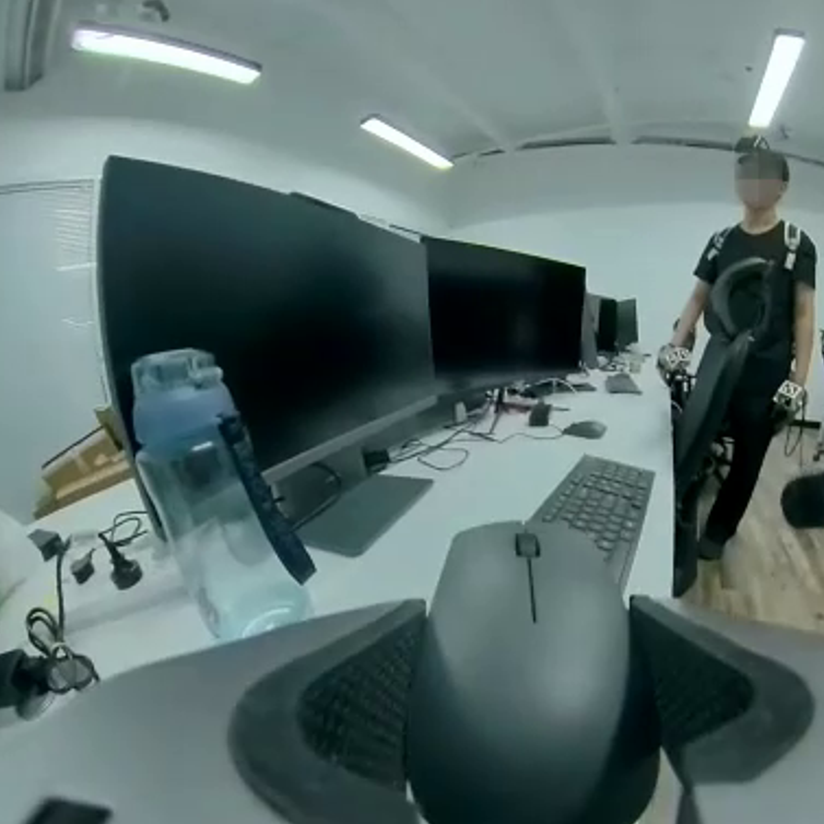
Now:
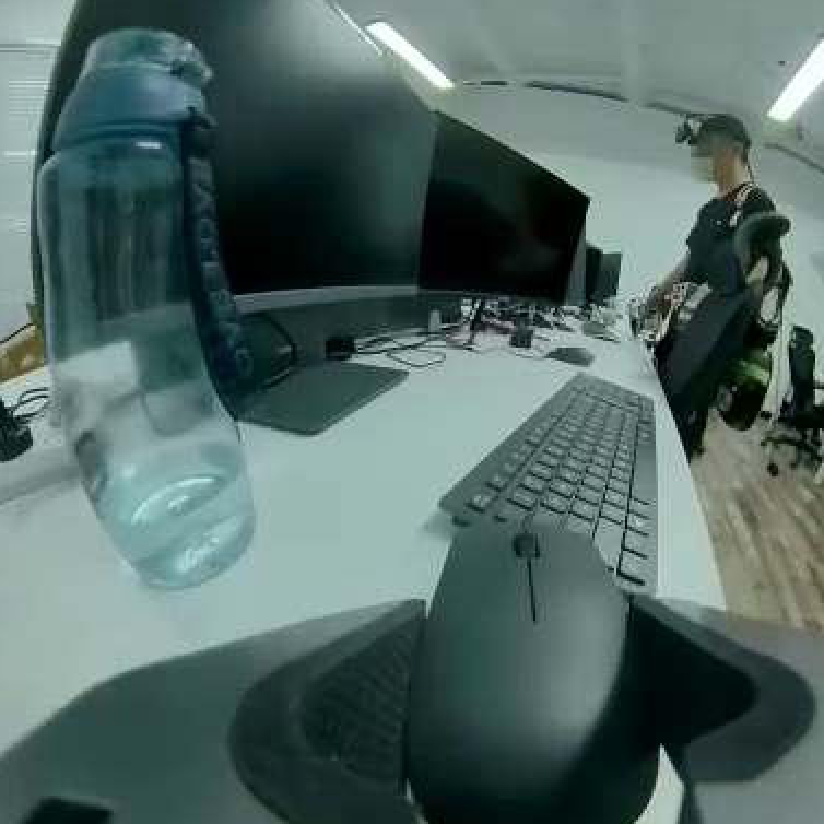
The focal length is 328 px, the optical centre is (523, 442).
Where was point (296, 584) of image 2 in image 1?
hidden
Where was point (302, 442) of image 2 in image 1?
[350, 563]
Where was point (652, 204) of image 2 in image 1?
[656, 240]
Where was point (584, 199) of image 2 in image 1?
[579, 271]
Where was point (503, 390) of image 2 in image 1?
[520, 478]
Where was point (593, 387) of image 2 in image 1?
[598, 467]
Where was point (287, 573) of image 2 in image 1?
hidden
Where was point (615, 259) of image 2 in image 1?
[630, 305]
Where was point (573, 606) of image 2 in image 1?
on the gripper
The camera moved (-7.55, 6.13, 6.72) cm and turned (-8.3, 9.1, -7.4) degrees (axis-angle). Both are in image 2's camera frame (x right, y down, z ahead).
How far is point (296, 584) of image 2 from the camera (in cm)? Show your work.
Same point in image 1: hidden, so can't triangulate
Depth ~ 14.2 cm
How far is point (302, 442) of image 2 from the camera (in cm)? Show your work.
Same point in image 1: (350, 563)
Lens distortion: too large to triangulate
Depth ~ 26.2 cm
